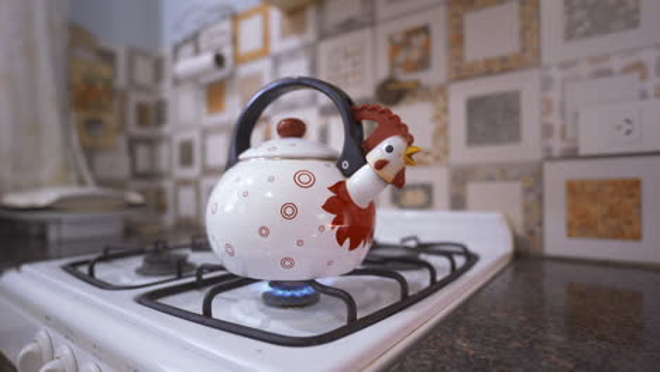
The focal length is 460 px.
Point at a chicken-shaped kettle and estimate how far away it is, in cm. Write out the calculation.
Pixel: (305, 190)
Endpoints: (223, 261), (392, 114)
Span in pixels = √((392 - 223)² + (261 - 114)²) = 224 px
True span ≈ 23.1 cm
Distance = focal length · true span / span in pixels = 460 · 23.1 / 224 = 47.4 cm
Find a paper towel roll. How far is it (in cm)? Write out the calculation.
Pixel: (199, 65)
Endpoints: (174, 72), (223, 59)
Span in pixels = √((223 - 174)² + (72 - 59)²) = 51 px
True span ≈ 14.5 cm
Distance = focal length · true span / span in pixels = 460 · 14.5 / 51 = 130.8 cm
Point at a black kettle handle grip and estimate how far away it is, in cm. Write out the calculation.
Pixel: (291, 85)
Endpoints: (243, 112), (361, 128)
Span in pixels = √((361 - 243)² + (128 - 112)²) = 119 px
True span ≈ 13.5 cm
Distance = focal length · true span / span in pixels = 460 · 13.5 / 119 = 52.2 cm
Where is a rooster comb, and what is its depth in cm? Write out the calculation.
Pixel: (382, 126)
Endpoints: (353, 110), (412, 141)
Span in pixels = √((412 - 353)² + (141 - 110)²) = 67 px
True span ≈ 6.9 cm
Distance = focal length · true span / span in pixels = 460 · 6.9 / 67 = 47.4 cm
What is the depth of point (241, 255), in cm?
47.8
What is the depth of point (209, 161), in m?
1.401
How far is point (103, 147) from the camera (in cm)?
145.4
